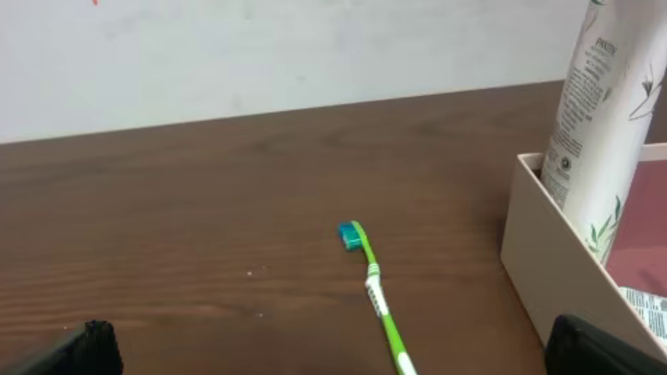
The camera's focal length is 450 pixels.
Between point column 132, row 100 and point column 327, row 179, the object deeper in the scene is point column 132, row 100.
Depth comparison of point column 475, row 271 and point column 38, row 100: the farther is point column 38, row 100.
Point column 470, row 200 sits 0.42 meters from the camera.
